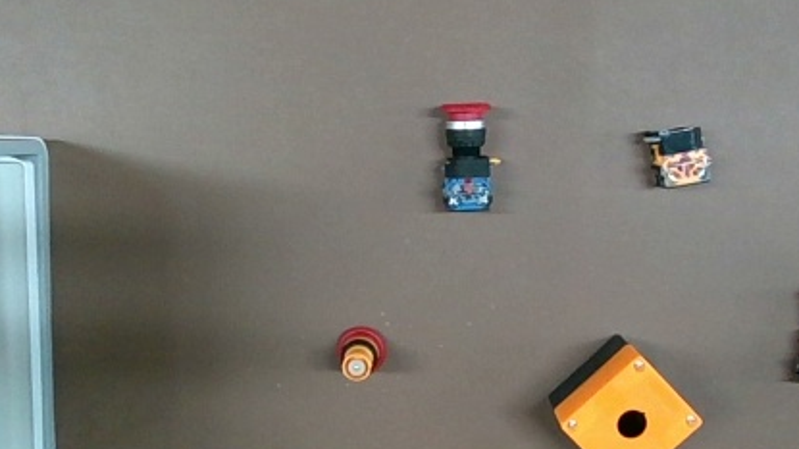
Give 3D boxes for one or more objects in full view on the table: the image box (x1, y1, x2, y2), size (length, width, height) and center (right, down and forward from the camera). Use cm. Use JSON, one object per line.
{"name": "small orange black block", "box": [643, 125, 712, 189], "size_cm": [4.4, 3.9, 2.8], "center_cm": [20.4, -5.1, 54.8]}
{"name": "small orange black block", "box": [337, 326, 387, 382], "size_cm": [3.6, 2.6, 4.6], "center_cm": [-2.9, 9.7, 56.5]}

